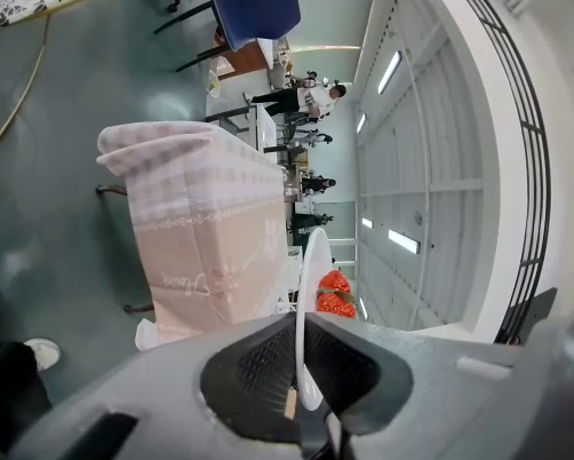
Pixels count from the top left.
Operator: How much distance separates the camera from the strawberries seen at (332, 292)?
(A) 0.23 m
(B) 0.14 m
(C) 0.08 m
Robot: B
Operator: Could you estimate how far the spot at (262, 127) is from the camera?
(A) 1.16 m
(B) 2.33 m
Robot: A
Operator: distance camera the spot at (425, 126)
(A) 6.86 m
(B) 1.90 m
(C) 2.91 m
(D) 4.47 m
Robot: B
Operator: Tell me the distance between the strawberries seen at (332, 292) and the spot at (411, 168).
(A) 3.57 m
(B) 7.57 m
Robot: A
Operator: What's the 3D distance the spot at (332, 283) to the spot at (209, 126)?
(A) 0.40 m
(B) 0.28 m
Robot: A
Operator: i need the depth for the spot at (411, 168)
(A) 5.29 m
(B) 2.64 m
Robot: B
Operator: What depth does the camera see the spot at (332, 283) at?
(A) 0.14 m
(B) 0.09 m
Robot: A
